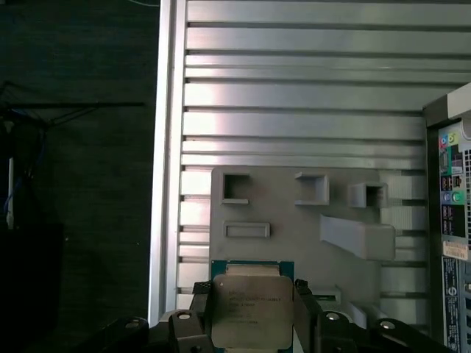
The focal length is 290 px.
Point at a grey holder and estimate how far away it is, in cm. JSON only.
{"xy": [370, 242], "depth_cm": 23.4}
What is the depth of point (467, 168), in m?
0.319
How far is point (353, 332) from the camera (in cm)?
10.9
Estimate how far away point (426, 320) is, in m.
0.370
